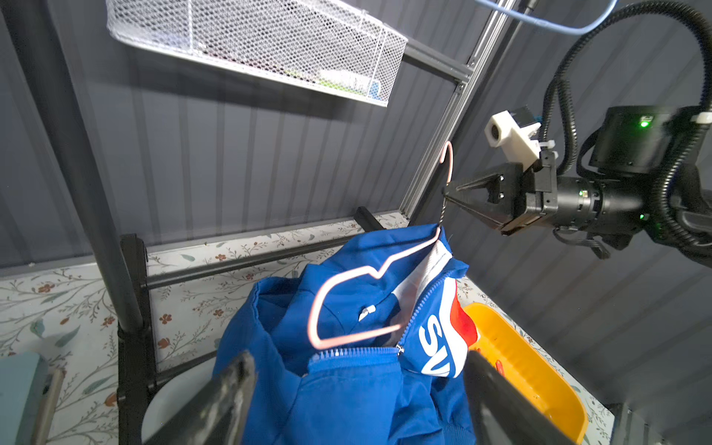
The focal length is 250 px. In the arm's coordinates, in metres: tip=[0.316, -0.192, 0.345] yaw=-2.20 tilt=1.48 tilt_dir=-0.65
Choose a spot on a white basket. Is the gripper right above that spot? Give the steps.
White basket: at (317, 45)
Spot straight below the gripper: below the image
Offset right in the image ~ -0.088 m
Offset up in the image ~ 0.399 m
Image right, in the arm's axes = (cos(yaw), sin(yaw)) = (cos(-2.20), sin(-2.20)) = (-0.589, -0.808)
Image up, in the arm's axes = (-sin(yaw), cos(yaw)) = (0.808, -0.589)
Move = offset right * image right + offset up * image up = -0.088 * (-0.589, -0.808) + 0.399 * (0.808, -0.589) = (0.374, -0.164) m
New position = tip + move = (0.316, -0.192) + (0.374, -0.164) = (0.690, -0.356) m
Distance to move = sqrt(0.374**2 + (-0.164)**2) = 0.408 m
Lined up (within 0.02 m)? 0.408 >= 0.02, so no
